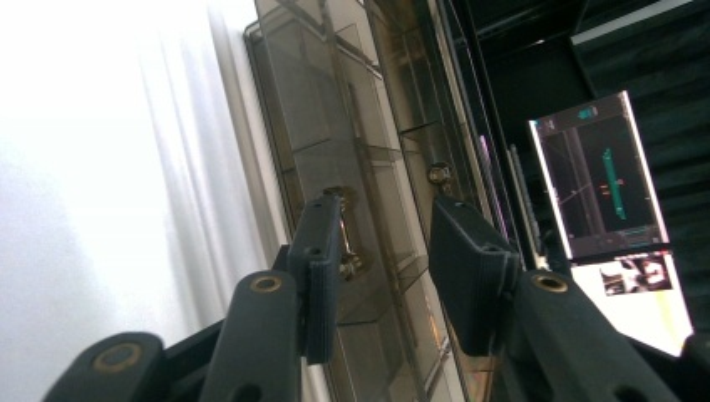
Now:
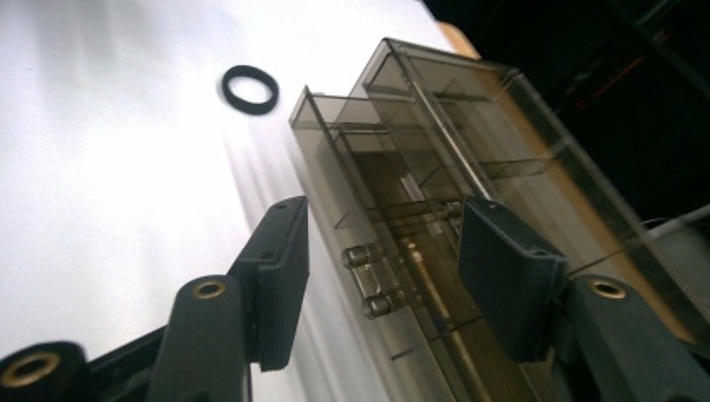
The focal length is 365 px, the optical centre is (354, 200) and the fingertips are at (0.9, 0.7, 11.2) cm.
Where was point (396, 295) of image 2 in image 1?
[364, 255]
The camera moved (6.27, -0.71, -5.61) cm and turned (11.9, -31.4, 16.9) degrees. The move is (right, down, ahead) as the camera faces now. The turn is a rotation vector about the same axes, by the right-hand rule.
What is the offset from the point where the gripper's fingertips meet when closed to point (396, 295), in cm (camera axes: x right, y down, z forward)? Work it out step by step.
Same point in image 1: (364, 255)
Lens distortion: small
With the camera's turn undone = (364, 255) rotated by (-11.9, 31.4, -16.9) degrees = (632, 316)
Disparity in x = 632 - 396 = 236 px
Pixels from centre = 632 - 354 = 278 px
Depth = (focal length × move right - pixels from centre × move ahead) / disparity = (365 × 6.27 - 278 × (-5.61)) / 236 = (2288.55 - (-1559.58)) / 236 = 3848.13 / 236 = 16.3 cm
Right of the camera = (x - centre x) × depth / focal length = (396 - 354) × 16.3 / 365 = 1.9 cm
Down from the camera = (y - centre y) × depth / focal length = (295 - 200) × 16.3 / 365 = 4.2 cm
Offset = (right, down, depth) - fingertips = (1.9, 4.2, 16.3) - (0.9, 0.7, 11.2) = (1.0, 3.5, 5.1) cm
Is that point where the fingertips would close? no
